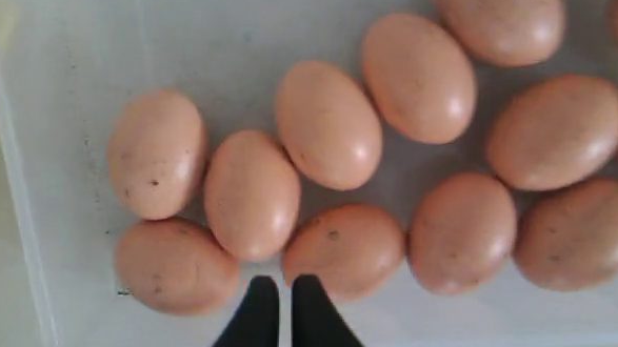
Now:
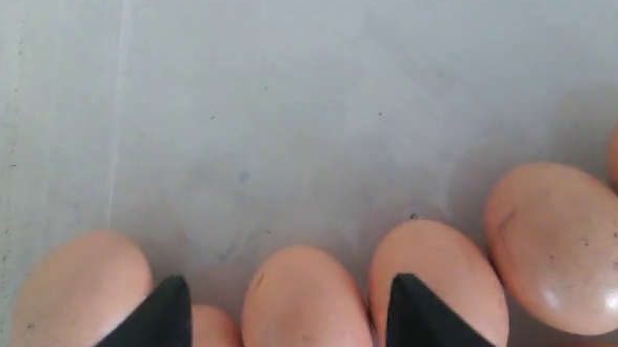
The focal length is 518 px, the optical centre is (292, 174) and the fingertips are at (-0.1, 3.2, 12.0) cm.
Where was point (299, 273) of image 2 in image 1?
[308, 76]
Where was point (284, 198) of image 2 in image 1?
[284, 46]
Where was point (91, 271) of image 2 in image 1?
[157, 112]
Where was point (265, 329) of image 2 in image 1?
[295, 125]
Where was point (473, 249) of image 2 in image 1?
[431, 23]
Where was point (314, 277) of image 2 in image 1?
[320, 76]
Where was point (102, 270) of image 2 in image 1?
[165, 110]
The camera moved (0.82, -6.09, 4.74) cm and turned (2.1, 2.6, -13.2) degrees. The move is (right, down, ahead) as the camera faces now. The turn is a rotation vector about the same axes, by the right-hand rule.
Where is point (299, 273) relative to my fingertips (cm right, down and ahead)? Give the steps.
Same point in image 1: (308, 76)
Lens distortion: small
With the camera's turn undone = (308, 76) rotated by (-2.1, -2.6, 13.2) degrees = (304, 99)
Parallax in y = 99 − 273 = -174 px
Pixels from centre = 99 − 174 = -75 px
Depth = (focal length × move down − pixels from centre × move ahead) / parallax = (518 × (-6.09) − (-75) × 4.74) / (-174) = (-3154.62 − (-355.5)) / (-174) = -2799.12 / (-174) = 16.1 cm
Right of the camera = (x − centre x) × depth / focal length = (299 − 292) × 16.1 / 518 = 0.2 cm
Down from the camera = (y − centre y) × depth / focal length = (273 − 174) × 16.1 / 518 = 3.1 cm
From the fingertips = (right, down, depth) − fingertips = (0.2, 3.1, 16.1) − (-0.1, 3.2, 12.0) = (0.3, -0.1, 4.1) cm
Between the fingers? no
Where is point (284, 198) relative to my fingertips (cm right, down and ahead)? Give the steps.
Same point in image 1: (284, 46)
Lens distortion: small
With the camera's turn undone = (284, 46) rotated by (-2.1, -2.6, 13.2) degrees = (288, 65)
Parallax in y = 65 − 198 = -133 px
Pixels from centre = 65 − 174 = -109 px
Depth = (focal length × move down − pixels from centre × move ahead) / parallax = (518 × (-6.09) − (-109) × 4.74) / (-133) = (-3154.62 − (-516.66)) / (-133) = -2637.96 / (-133) = 19.8 cm
Right of the camera = (x − centre x) × depth / focal length = (284 − 292) × 19.8 / 518 = -0.3 cm
Down from the camera = (y − centre y) × depth / focal length = (198 − 174) × 19.8 / 518 = 0.9 cm
From the fingertips = (right, down, depth) − fingertips = (-0.3, 0.9, 19.8) − (-0.1, 3.2, 12.0) = (-0.2, -2.3, 7.8) cm
Between the fingers? no
